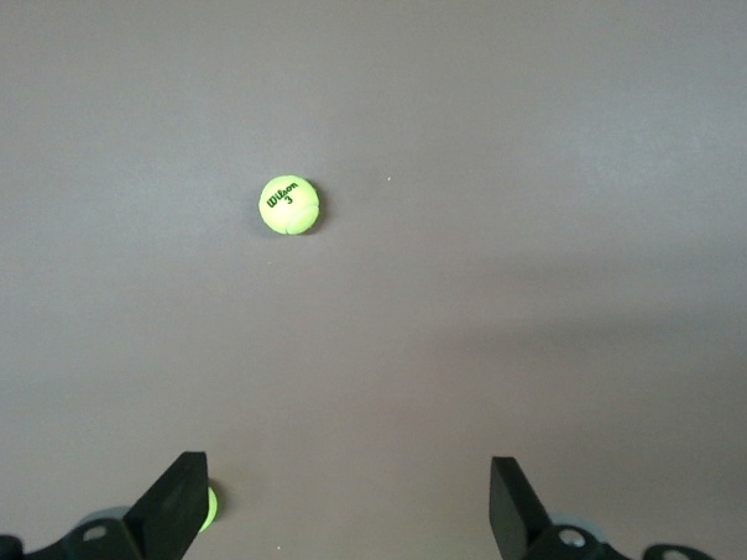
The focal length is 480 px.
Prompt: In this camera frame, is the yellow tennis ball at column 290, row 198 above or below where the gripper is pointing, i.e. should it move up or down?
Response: Up

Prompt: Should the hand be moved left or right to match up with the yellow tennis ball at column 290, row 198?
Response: Left

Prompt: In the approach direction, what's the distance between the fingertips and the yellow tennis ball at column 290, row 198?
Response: 394 mm

